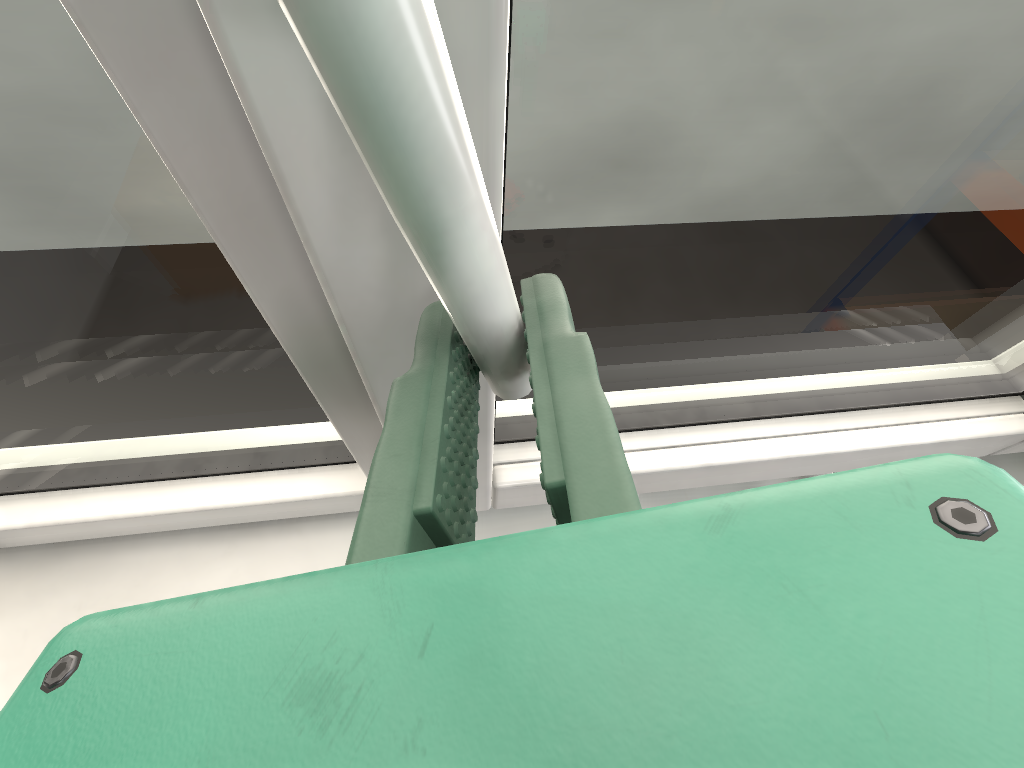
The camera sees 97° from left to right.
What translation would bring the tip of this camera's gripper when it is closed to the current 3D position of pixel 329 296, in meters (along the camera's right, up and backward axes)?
(-0.058, 0.002, -0.012)

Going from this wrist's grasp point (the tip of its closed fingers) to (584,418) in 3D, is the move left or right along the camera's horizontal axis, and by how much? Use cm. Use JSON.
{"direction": "right", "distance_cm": 1.7}

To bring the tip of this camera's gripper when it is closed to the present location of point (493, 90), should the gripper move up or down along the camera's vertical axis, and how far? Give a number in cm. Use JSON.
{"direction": "up", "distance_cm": 4.0}

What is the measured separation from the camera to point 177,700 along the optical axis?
0.05 m

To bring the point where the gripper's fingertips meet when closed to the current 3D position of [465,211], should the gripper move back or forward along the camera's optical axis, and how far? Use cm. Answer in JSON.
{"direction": "back", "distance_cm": 7.0}

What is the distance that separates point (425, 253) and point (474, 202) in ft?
0.04

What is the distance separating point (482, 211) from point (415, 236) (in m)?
0.01

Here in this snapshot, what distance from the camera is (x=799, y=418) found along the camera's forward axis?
1.294 feet

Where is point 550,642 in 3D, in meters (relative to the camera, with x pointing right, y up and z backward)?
(0.003, -0.023, -0.041)

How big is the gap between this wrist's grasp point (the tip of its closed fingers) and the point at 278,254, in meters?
0.09

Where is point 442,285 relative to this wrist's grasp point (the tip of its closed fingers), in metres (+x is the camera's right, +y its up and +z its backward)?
(-0.009, -0.009, 0.055)

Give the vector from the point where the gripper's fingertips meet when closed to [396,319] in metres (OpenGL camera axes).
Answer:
(-0.039, -0.004, -0.026)

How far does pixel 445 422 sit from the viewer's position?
9.0 cm

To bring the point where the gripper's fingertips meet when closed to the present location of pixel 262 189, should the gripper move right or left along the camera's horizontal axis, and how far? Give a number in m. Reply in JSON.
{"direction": "left", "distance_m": 0.075}

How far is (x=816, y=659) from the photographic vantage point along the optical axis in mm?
35

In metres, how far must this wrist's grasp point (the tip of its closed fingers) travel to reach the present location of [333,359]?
0.12

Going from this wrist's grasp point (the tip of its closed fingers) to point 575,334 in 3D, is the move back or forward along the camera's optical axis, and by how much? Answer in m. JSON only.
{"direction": "back", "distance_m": 0.047}

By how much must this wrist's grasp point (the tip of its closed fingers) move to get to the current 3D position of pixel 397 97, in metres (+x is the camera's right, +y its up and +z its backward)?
(-0.010, 0.008, 0.086)

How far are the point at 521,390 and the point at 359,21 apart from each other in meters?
0.09

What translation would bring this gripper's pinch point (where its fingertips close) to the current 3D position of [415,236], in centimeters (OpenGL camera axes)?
(-1.2, -0.3, 6.7)
